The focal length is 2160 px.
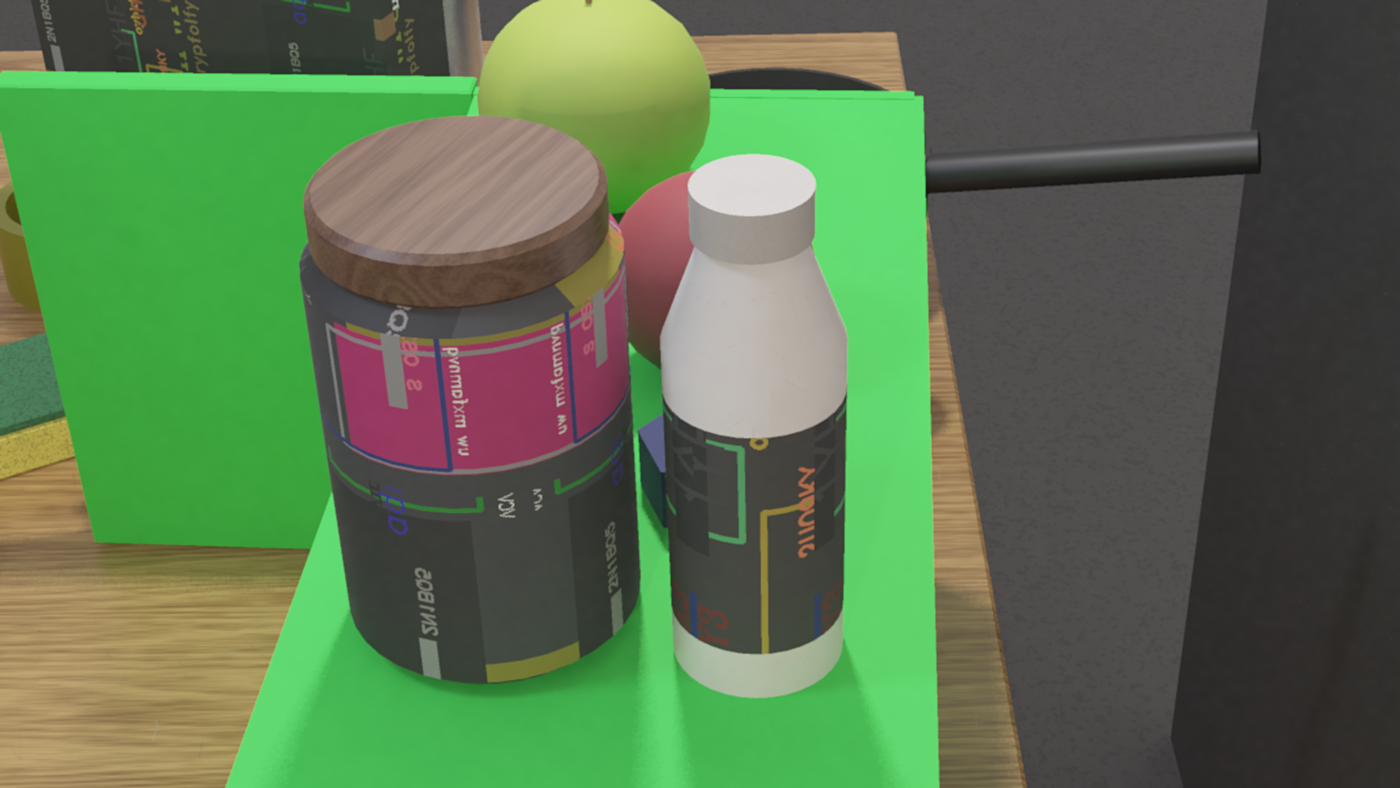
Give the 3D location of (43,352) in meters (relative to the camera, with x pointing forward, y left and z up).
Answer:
(1.104, 0.336, 0.021)

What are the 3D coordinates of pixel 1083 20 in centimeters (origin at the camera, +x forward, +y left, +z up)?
(306.1, -54.3, 52.9)

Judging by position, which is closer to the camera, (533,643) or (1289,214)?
(533,643)

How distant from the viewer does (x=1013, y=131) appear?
2.79 m

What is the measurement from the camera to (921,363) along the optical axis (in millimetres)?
696

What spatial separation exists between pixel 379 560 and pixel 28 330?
69.3 cm

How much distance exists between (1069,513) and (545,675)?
1.59m

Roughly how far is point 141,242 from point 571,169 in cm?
44.2

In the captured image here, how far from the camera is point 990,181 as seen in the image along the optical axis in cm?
111.0

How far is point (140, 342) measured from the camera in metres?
0.95

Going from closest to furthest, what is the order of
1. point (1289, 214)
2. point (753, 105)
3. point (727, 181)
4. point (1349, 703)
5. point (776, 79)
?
1. point (727, 181)
2. point (753, 105)
3. point (776, 79)
4. point (1349, 703)
5. point (1289, 214)

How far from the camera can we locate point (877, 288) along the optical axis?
28.95 inches

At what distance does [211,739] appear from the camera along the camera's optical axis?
0.91 metres

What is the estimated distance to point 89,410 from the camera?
0.97 m

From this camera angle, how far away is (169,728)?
0.91 meters

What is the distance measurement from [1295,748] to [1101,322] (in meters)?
1.02

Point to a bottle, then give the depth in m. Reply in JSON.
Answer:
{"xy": [755, 436], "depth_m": 0.520}

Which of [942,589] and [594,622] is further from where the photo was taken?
[942,589]
